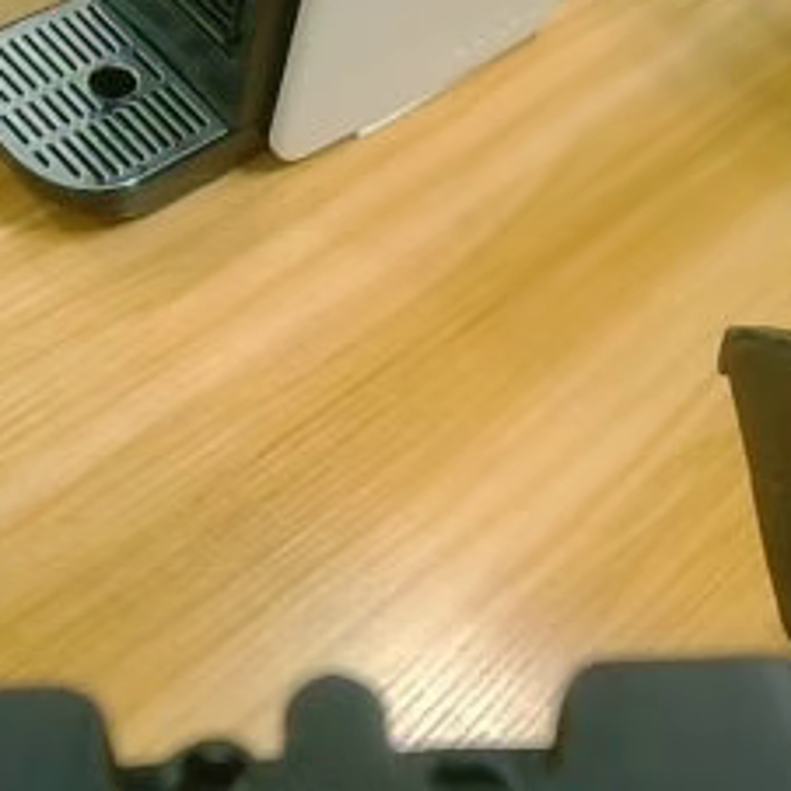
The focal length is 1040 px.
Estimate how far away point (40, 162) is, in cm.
36.4
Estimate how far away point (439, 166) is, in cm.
44.1
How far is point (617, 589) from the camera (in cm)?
36.9
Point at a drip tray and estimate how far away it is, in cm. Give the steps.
Pixel: (68, 92)
Opposite edges: (6, 29), (174, 197)
Size in the image = sqrt((174 - 6)**2 + (197 - 29)**2) = 238 px
Real size ~ 8.8 cm
Depth = focal length * real size / size in the image = 1040 * 8.8 / 238 = 38.5 cm
